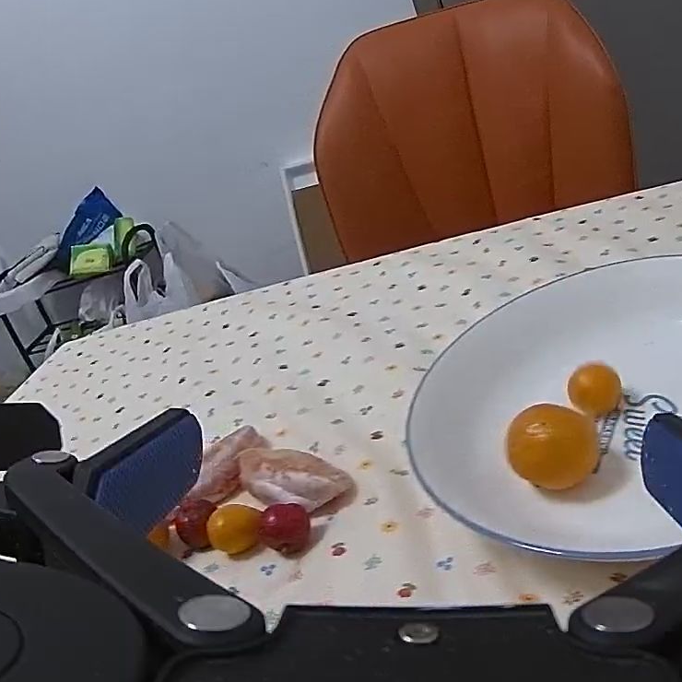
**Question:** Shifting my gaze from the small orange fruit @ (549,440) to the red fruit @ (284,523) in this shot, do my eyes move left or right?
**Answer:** left

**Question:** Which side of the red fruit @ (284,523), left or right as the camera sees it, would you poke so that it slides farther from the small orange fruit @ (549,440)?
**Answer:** right

